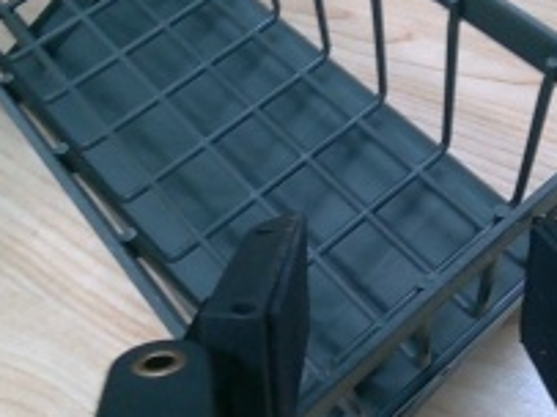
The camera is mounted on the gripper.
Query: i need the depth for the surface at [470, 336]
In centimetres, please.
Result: It's roughly 16.3 centimetres from the lens.
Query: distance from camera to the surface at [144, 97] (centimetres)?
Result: About 25.5 centimetres.
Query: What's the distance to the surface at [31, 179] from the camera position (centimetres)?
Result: About 26.1 centimetres from the camera.
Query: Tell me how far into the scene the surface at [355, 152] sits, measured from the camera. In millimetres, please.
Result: It's about 221 millimetres away.
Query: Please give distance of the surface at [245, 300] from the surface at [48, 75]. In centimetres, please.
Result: I get 21.5 centimetres.
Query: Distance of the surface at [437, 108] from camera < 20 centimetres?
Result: no
